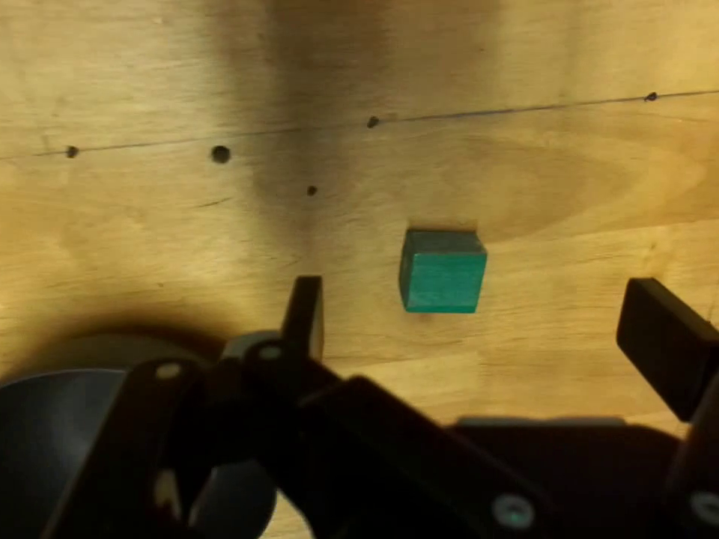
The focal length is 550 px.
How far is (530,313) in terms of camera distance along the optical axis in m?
0.338

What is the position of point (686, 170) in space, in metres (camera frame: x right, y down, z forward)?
(0.184, -0.056, 0.304)

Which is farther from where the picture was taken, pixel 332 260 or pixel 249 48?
pixel 332 260

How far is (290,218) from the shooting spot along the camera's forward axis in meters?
0.299

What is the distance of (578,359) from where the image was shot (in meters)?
0.356

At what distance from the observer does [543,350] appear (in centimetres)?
35.1

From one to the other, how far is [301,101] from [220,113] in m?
0.040

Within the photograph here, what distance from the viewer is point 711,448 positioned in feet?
0.253

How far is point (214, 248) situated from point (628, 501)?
25.8cm

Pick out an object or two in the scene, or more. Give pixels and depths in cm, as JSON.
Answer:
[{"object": "bowl", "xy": [22, 449], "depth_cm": 32.7}]

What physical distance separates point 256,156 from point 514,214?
0.475 feet

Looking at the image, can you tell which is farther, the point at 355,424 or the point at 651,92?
the point at 651,92

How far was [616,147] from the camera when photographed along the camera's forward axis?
11.62 inches

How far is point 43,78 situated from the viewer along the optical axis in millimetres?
260

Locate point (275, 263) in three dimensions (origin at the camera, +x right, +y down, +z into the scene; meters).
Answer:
(-0.047, -0.003, 0.310)

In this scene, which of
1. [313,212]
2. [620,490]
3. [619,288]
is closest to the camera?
[620,490]

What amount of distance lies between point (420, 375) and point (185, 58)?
0.225 metres

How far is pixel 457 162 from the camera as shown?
0.959 feet
